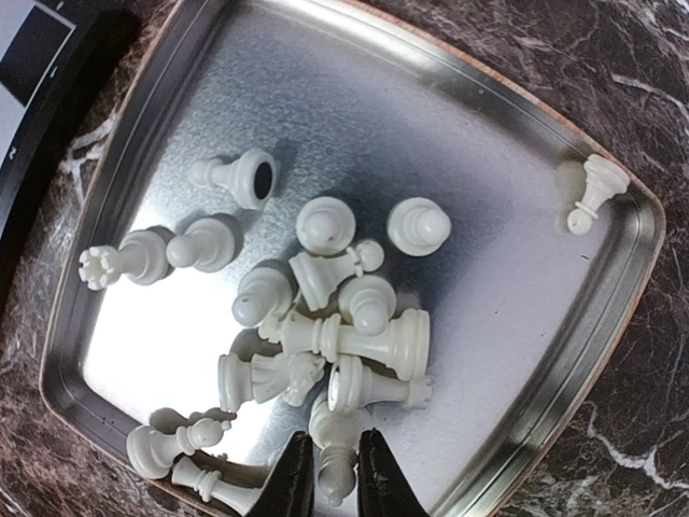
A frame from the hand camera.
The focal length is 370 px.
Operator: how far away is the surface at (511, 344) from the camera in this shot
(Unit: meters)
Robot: approx. 0.106 meters
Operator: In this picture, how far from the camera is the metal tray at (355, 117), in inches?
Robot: approx. 3.9 inches
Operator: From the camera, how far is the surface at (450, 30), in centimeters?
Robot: approx. 9.6 centimeters
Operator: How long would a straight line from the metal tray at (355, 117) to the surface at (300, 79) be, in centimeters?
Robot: approx. 2.0 centimeters
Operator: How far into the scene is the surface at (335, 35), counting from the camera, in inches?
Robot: approx. 3.8 inches
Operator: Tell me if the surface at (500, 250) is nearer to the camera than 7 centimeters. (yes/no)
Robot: no
